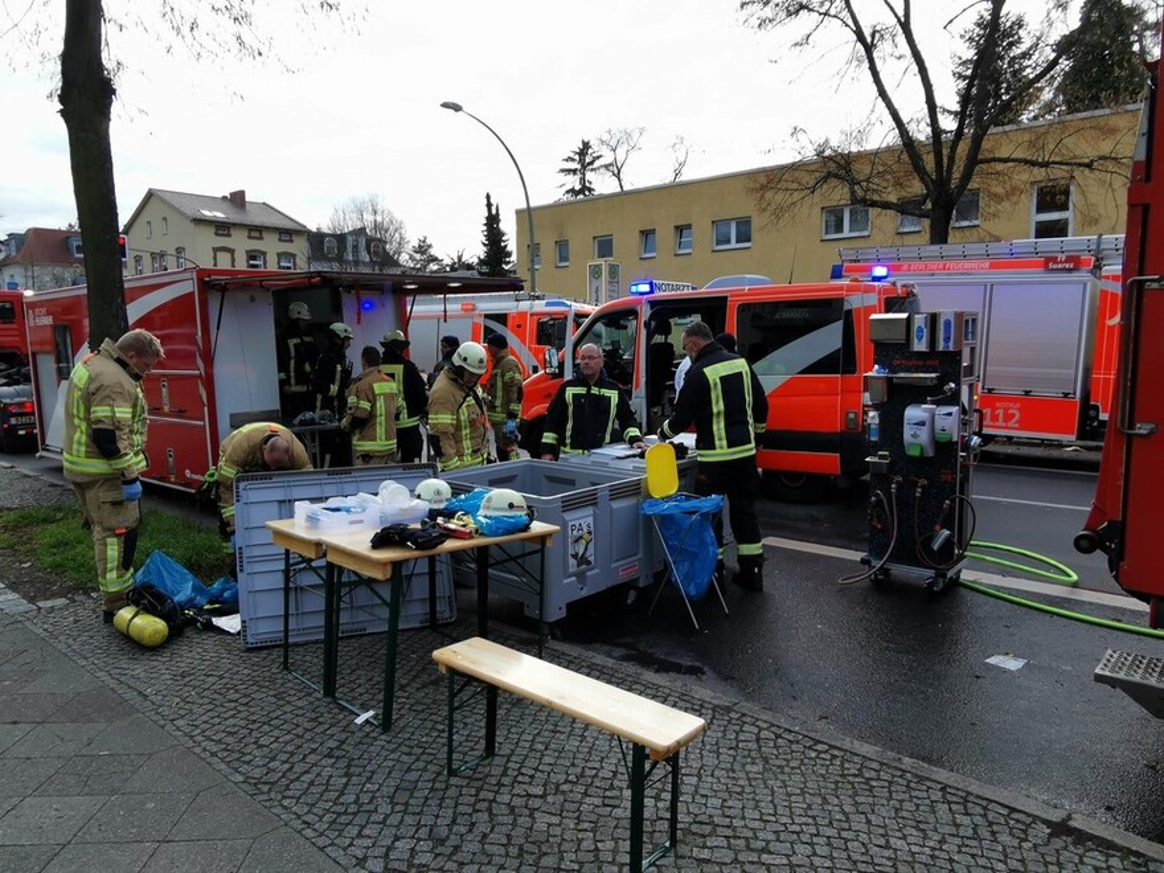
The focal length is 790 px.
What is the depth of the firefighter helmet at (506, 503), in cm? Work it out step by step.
Edges: (479, 509), (528, 509)
True size ≈ 25.1 cm
Apparent size = 528 - 479 = 49 px
Distance = focal length * true size / apparent size = 790 * 25.1 / 49 = 404.7 cm
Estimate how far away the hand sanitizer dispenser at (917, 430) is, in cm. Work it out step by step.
Edges: (919, 404), (918, 457)
True size ≈ 37.4 cm
Apparent size = sqrt((919 - 918)^2 + (457 - 404)^2) = 53 px
Distance = focal length * true size / apparent size = 790 * 37.4 / 53 = 557.5 cm
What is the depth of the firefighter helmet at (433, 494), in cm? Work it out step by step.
Edges: (413, 493), (452, 493)
True size ≈ 20.9 cm
Apparent size = 452 - 413 = 39 px
Distance = focal length * true size / apparent size = 790 * 20.9 / 39 = 423.4 cm
